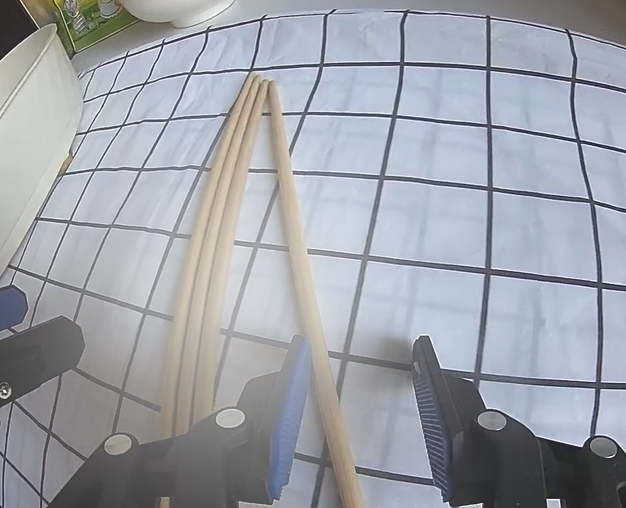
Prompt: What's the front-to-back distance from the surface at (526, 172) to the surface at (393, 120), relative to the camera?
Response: About 1.1 in.

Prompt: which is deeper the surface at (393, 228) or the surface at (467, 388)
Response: The more distant is the surface at (393, 228).

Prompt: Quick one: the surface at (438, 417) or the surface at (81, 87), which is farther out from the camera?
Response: Probably the surface at (81, 87).

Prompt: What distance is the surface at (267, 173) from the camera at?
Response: Somewhere near 6.9 in.

